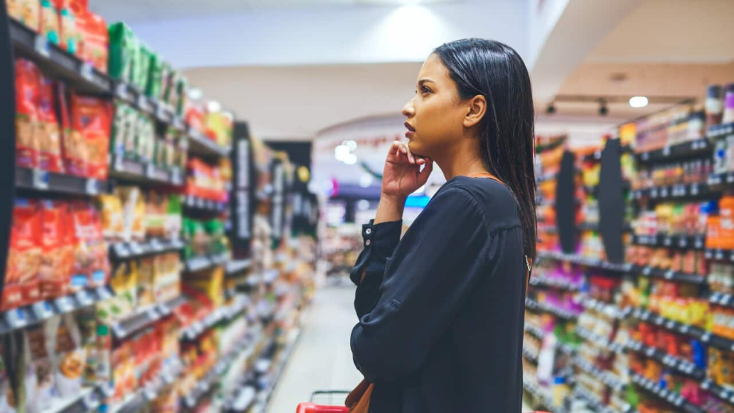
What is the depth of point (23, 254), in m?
1.678
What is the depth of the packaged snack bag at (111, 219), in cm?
231.6
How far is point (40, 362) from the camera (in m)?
1.860
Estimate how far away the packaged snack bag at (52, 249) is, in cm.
181.8
